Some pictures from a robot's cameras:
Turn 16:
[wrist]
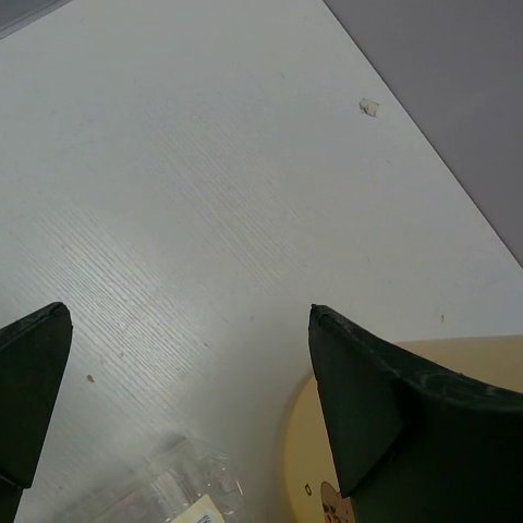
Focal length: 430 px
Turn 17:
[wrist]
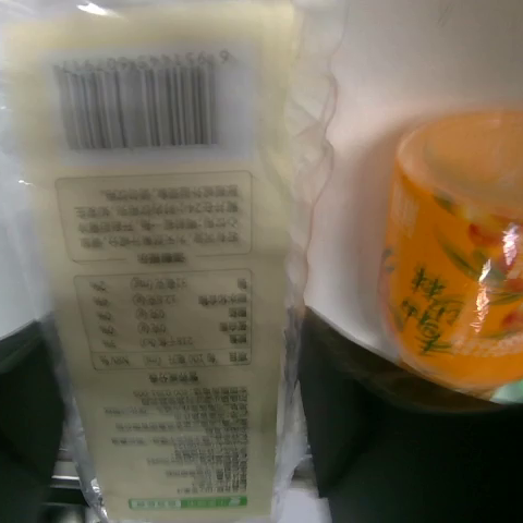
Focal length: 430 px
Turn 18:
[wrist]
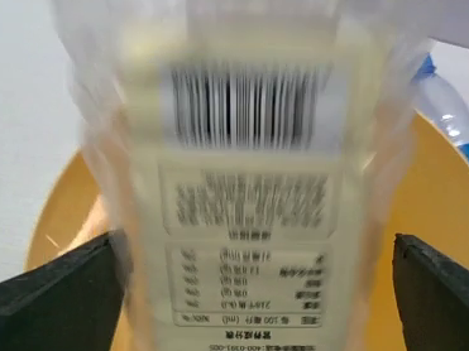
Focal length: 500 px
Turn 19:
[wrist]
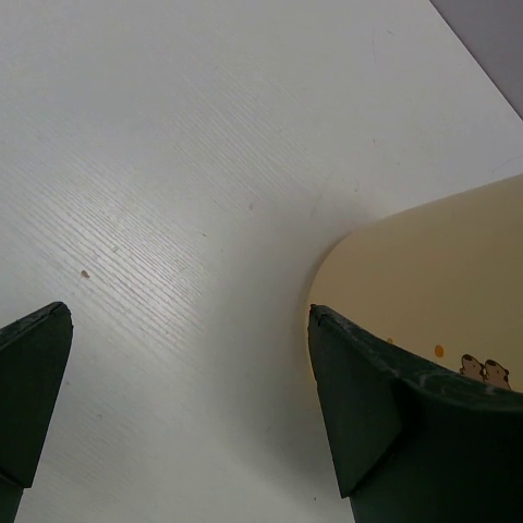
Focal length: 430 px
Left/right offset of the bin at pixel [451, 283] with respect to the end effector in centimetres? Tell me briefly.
Approximately 14.2 cm to the right.
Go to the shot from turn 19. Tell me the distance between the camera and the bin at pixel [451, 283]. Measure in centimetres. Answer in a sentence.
I'd estimate 23.4 cm.
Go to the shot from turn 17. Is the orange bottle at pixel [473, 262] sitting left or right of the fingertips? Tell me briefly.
Right for the orange bottle at pixel [473, 262].
